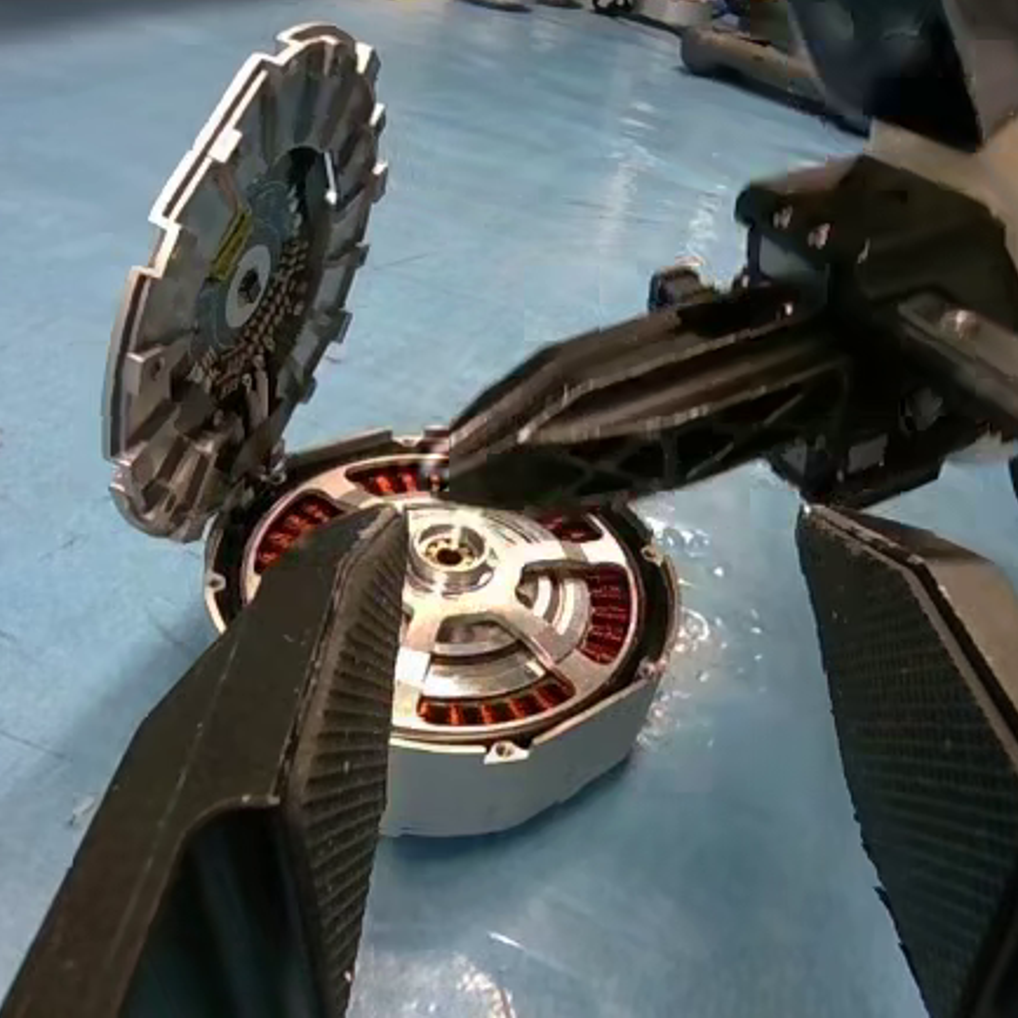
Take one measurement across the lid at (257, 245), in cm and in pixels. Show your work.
Actual size ≈ 8.6 cm
Edge pixels: (153, 531), (337, 28)
Size in the image = √((337 - 153)² + (531 - 28)²) = 536 px
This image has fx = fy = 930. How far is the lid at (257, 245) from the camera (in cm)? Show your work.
Distance from the camera = focal length · actual size / size in the image = 930 · 8.6 / 536 = 14.9 cm
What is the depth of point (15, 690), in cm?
18.0
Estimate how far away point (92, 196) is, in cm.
37.9
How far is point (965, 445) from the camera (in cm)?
18.4
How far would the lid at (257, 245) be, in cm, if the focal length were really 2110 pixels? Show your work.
Distance from the camera = focal length · actual size / size in the image = 2110 · 8.6 / 536 = 33.9 cm
